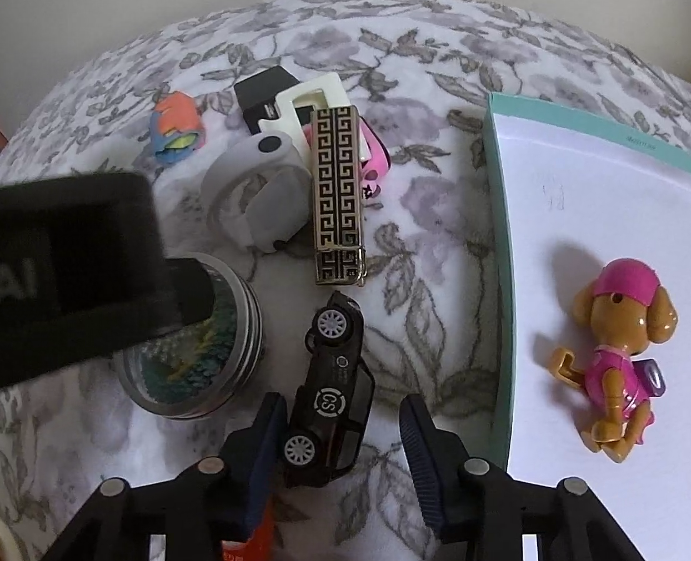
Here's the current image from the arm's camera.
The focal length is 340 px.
How far away does the gold-and-black patterned case at (338, 196) sit from the point where this was shot (millimeters)? 140 mm.
Which is further into the scene, the toy dog at (617, 354) or the tray at (575, 207)? The tray.
Which is farther out, the surface at (354, 28) or the surface at (517, 435)? The surface at (354, 28).
Given 90 mm, is the surface at (422, 158) nearer the camera than that? Reply YES or NO. NO.
quick check: the surface at (258, 374) or the surface at (118, 156) closer to cam? The surface at (258, 374).
Is it the case that the surface at (467, 301) lies farther from the camera than the surface at (387, 481)? Reply YES or NO. YES.
What's the as-the-crow-flies distance from the toy dog at (617, 354) to the tray at (575, 207) (millimeters)? 90 mm.
